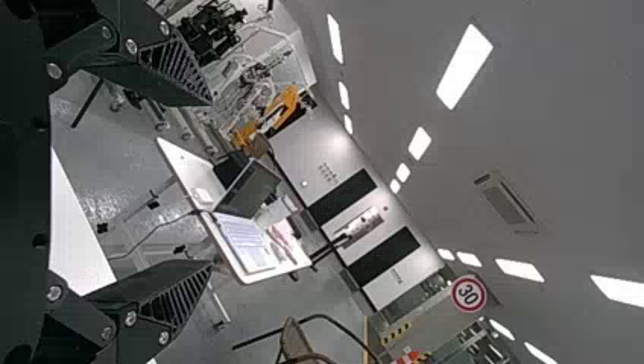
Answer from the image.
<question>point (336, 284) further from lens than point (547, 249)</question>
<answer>yes</answer>
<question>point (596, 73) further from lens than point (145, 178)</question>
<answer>no</answer>
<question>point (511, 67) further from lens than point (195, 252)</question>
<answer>yes</answer>
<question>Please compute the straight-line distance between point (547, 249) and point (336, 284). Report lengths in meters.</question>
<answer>4.56</answer>
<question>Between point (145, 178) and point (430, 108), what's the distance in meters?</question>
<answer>3.32</answer>
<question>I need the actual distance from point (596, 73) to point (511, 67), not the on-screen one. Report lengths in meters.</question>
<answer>0.64</answer>
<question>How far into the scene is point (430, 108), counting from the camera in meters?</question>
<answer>4.19</answer>
